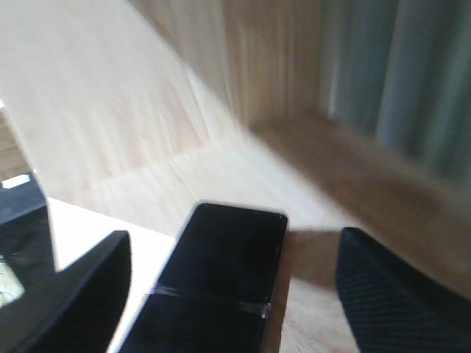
Lateral shift needed to align the end effector with the phone? 0.6 inches to the left.
distance camera the phone About 9.0 inches.
Does the robot need to move its hand up or down, as its camera sees things, to point at the phone? Down.
